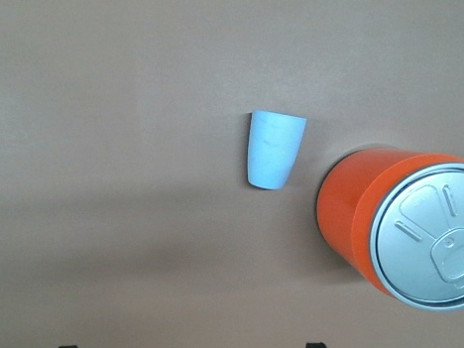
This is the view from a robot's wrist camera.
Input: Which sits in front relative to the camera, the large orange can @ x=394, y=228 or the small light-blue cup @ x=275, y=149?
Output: the large orange can
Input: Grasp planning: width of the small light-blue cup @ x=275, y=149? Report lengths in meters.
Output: 0.070 meters
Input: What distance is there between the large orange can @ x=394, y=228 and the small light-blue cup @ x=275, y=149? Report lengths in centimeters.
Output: 19.4 centimeters
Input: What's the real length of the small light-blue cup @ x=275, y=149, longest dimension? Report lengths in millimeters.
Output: 112 millimeters
